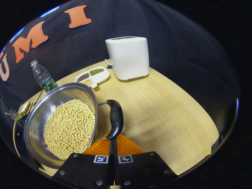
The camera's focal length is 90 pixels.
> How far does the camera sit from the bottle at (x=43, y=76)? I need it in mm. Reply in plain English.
The bottle at (x=43, y=76) sits about 184 millimetres away.
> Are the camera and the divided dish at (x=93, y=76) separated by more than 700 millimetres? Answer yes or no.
No.
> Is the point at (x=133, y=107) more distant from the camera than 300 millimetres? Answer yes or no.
No.
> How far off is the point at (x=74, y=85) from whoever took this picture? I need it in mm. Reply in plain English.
Looks like 220 millimetres.
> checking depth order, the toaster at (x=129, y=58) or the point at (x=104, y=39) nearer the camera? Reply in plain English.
That would be the toaster at (x=129, y=58).
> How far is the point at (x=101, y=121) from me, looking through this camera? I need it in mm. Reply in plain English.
About 190 millimetres from the camera.
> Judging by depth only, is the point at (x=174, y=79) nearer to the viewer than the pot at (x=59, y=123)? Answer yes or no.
No.
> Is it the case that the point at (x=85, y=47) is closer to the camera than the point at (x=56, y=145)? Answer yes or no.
No.
